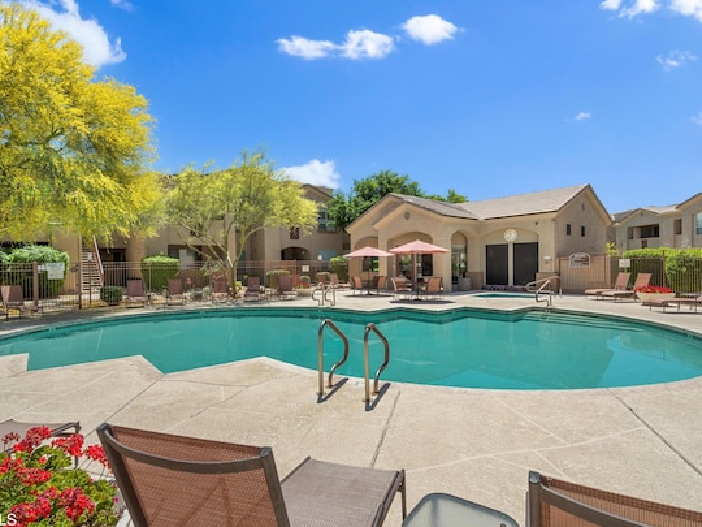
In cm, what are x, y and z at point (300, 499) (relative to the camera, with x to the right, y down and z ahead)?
(-29, 136, 226)

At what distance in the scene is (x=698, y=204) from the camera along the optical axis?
3140 cm

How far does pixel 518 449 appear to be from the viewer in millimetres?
3820

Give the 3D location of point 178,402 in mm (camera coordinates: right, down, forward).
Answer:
(-2278, 1837, 5144)

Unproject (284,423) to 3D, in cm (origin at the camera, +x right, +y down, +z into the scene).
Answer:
(-76, 181, 444)

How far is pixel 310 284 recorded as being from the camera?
87.7 feet

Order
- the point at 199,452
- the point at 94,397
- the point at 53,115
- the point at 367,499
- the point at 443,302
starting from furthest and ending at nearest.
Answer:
the point at 443,302
the point at 53,115
the point at 94,397
the point at 367,499
the point at 199,452

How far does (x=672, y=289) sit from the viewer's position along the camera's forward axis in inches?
698

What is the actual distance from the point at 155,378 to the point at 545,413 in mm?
5671

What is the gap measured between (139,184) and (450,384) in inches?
594

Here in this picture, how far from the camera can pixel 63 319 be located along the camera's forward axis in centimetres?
1377

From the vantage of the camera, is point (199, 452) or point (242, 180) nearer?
point (199, 452)

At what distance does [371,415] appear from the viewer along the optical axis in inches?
185

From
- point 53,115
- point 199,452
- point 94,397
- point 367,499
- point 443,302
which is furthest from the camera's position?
point 443,302

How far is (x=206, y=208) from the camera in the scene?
62.8 ft

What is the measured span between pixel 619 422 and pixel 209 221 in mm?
19432

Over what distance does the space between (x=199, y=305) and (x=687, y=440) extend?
55.9ft

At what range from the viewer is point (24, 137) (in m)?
13.3

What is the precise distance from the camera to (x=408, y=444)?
3913 millimetres

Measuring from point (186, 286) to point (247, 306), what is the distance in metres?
8.46

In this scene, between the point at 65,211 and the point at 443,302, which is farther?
the point at 443,302

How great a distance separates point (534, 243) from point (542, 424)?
20.0 m

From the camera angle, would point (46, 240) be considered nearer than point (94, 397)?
No
